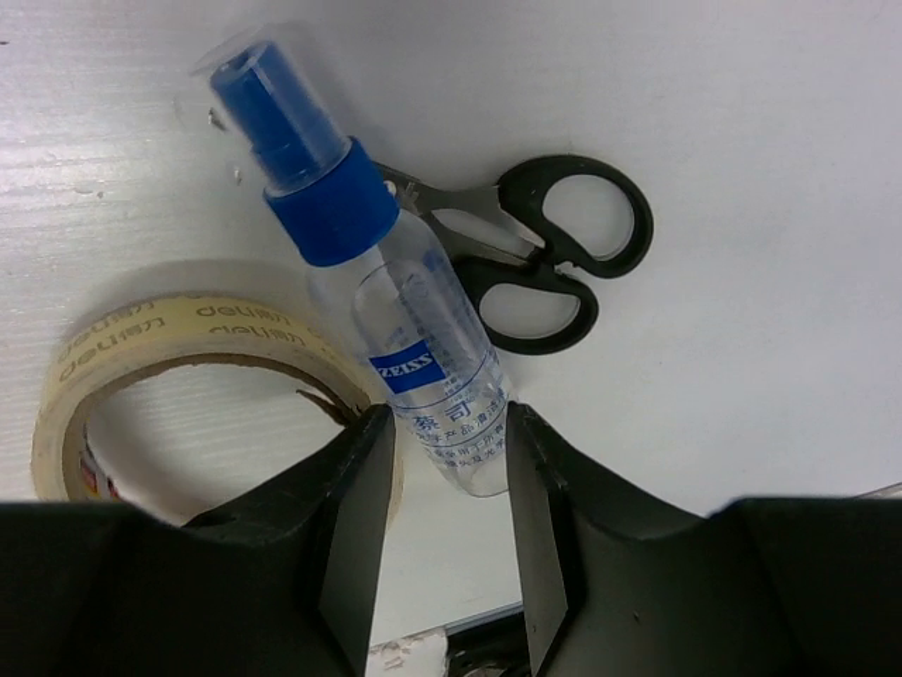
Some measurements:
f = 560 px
My fingers vs the blue-capped bottle: how far apart, left to right? [centimetres] 1.3 to the left
Lateral offset direction of the tape roll relative to the TCP: left or right? left
L/R offset to the scissors from the tips? [centimetres] 1.0 to the right
Determine the axial distance between the fingertips and the scissors. [centimetres] Digits only. 2.7
